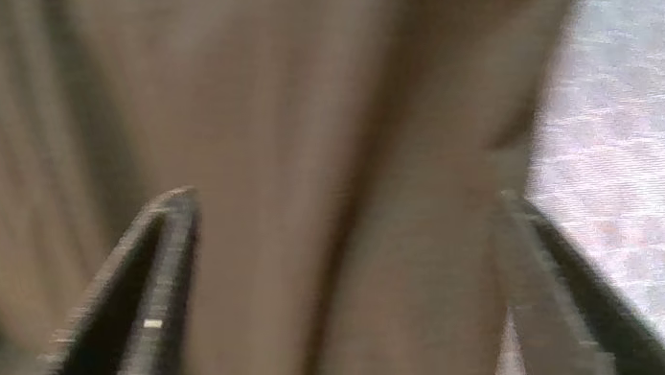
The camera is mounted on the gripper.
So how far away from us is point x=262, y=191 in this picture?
Roughly 17.8 cm
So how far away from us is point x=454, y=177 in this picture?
Roughly 14.7 cm
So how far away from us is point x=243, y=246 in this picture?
Roughly 18.9 cm
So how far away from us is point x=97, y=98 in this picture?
Roughly 20.7 cm
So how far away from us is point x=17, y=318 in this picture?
Roughly 29.0 cm
